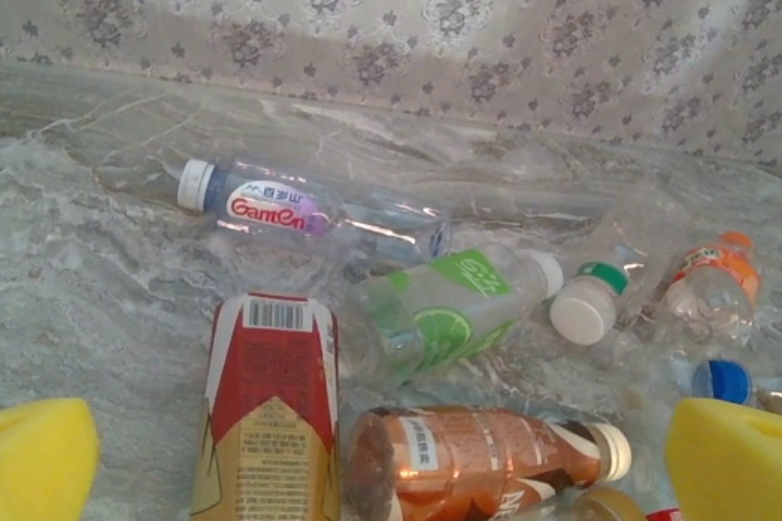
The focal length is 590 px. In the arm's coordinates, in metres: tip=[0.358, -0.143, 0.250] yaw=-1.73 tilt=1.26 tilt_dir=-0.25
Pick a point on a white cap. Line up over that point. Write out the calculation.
White cap: pixel (194, 185)
Spot straight below the gripper: below the picture
Error right in the picture ≈ -0.072 m
Error up in the picture ≈ 0.239 m
Picture right, in the arm's axes = (cos(yaw), sin(yaw)) = (cos(-1.73), sin(-1.73)) = (-0.159, -0.987)
Picture up, in the arm's axes = (-sin(yaw), cos(yaw)) = (0.987, -0.159)
Move = error right × picture right + error up × picture up = -0.072 × (-0.159, -0.987) + 0.239 × (0.987, -0.159) = (0.247, 0.033) m
Goal = tip + move = (0.358, -0.143) + (0.247, 0.033) = (0.605, -0.110) m
Length of the move = √(0.247² + 0.033²) = 0.249 m
Lined up before the move (within 0.02 m)? 0.249 ≥ 0.02, so no
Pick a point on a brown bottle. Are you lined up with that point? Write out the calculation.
Brown bottle: pixel (485, 459)
Spot straight below the gripper: below the picture
Error right in the picture ≈ 0.102 m
Error up in the picture ≈ 0.079 m
Picture right, in the arm's axes = (cos(yaw), sin(yaw)) = (cos(-1.73), sin(-1.73)) = (-0.159, -0.987)
Picture up, in the arm's axes = (-sin(yaw), cos(yaw)) = (0.987, -0.159)
Move = error right × picture right + error up × picture up = 0.102 × (-0.159, -0.987) + 0.079 × (0.987, -0.159) = (0.062, -0.113) m
Goal = tip + move = (0.358, -0.143) + (0.062, -0.113) = (0.420, -0.256) m
Length of the move = √(0.062² + (-0.113)²) = 0.129 m
Lined up (within 0.02 m)? 0.129 ≥ 0.02, so no
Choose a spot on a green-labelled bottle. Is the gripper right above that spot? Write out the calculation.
Green-labelled bottle: pixel (438, 311)
Spot straight below the gripper: below the picture
Error right in the picture ≈ 0.082 m
Error up in the picture ≈ 0.159 m
Picture right, in the arm's axes = (cos(yaw), sin(yaw)) = (cos(-1.73), sin(-1.73)) = (-0.159, -0.987)
Picture up, in the arm's axes = (-sin(yaw), cos(yaw)) = (0.987, -0.159)
Move = error right × picture right + error up × picture up = 0.082 × (-0.159, -0.987) + 0.159 × (0.987, -0.159) = (0.144, -0.106) m
Goal = tip + move = (0.358, -0.143) + (0.144, -0.106) = (0.502, -0.249) m
Length of the move = √(0.144² + (-0.106)²) = 0.179 m
Lined up (within 0.02 m)? 0.179 ≥ 0.02, so no
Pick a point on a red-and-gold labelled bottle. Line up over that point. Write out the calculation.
Red-and-gold labelled bottle: pixel (263, 436)
Spot straight below the gripper: below the picture
Error right in the picture ≈ -0.005 m
Error up in the picture ≈ 0.072 m
Picture right, in the arm's axes = (cos(yaw), sin(yaw)) = (cos(-1.73), sin(-1.73)) = (-0.159, -0.987)
Picture up, in the arm's axes = (-sin(yaw), cos(yaw)) = (0.987, -0.159)
Move = error right × picture right + error up × picture up = -0.005 × (-0.159, -0.987) + 0.072 × (0.987, -0.159) = (0.072, -0.007) m
Goal = tip + move = (0.358, -0.143) + (0.072, -0.007) = (0.430, -0.150) m
Length of the move = √(0.072² + (-0.007)²) = 0.072 m
Lined up before the move (within 0.02 m)? 0.072 ≥ 0.02, so no
